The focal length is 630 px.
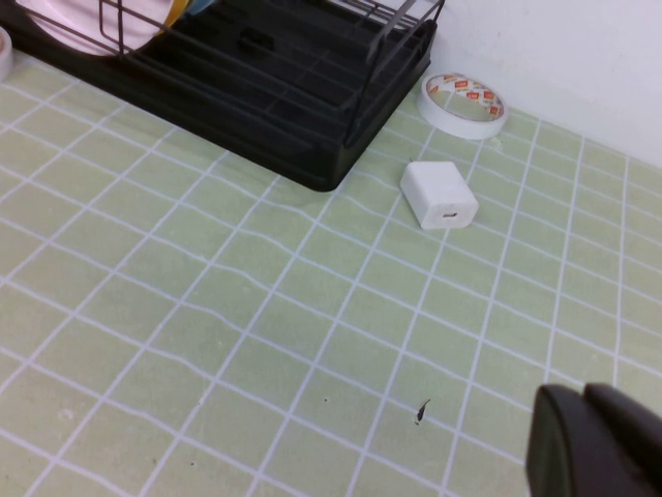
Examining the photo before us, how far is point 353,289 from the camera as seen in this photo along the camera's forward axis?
0.45m

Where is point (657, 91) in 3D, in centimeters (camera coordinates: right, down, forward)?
(33.4, -17.4, 64.4)

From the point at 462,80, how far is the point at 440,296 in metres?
0.31

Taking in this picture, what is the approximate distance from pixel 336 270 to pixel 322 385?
3.87 inches

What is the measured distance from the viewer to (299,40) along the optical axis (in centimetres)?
64.9

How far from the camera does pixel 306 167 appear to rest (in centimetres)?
50.2

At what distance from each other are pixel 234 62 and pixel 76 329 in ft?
1.02

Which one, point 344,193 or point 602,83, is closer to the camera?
point 344,193

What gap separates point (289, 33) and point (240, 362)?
403mm

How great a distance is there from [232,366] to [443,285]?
0.18m

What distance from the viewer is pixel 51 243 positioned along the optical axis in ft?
1.35

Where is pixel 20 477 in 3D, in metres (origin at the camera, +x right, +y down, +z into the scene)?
(-0.152, 0.106, 0.312)

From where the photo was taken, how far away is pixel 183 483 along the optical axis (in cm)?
32.8

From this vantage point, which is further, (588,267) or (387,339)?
(588,267)

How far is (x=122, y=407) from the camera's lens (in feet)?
1.14

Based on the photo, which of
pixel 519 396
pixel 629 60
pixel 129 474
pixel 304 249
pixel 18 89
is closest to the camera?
pixel 129 474

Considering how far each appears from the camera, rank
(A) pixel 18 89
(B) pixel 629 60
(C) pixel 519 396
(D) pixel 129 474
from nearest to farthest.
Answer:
(D) pixel 129 474, (C) pixel 519 396, (A) pixel 18 89, (B) pixel 629 60

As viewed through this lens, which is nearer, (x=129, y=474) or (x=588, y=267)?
(x=129, y=474)

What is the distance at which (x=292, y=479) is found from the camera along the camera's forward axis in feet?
1.12

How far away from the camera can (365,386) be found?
39.4 cm

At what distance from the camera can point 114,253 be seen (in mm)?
420

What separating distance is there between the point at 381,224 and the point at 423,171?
0.194ft

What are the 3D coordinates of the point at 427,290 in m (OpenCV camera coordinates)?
(0.073, 0.021, 0.463)
